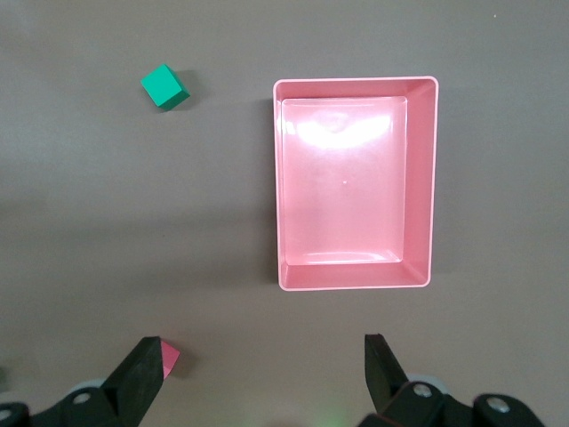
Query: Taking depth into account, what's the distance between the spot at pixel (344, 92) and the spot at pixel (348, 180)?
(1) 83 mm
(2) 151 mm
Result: 2
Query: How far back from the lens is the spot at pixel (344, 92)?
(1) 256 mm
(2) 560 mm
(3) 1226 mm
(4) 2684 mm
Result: 2
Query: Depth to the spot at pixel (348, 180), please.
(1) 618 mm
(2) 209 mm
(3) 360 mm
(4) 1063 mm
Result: 1
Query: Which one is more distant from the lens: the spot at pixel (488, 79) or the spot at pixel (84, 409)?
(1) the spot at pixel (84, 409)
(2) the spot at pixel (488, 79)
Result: 2
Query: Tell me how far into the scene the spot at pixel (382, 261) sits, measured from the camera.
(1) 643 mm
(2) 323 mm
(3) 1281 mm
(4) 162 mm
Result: 1
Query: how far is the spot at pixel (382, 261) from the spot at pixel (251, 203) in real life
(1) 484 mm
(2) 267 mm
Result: 2
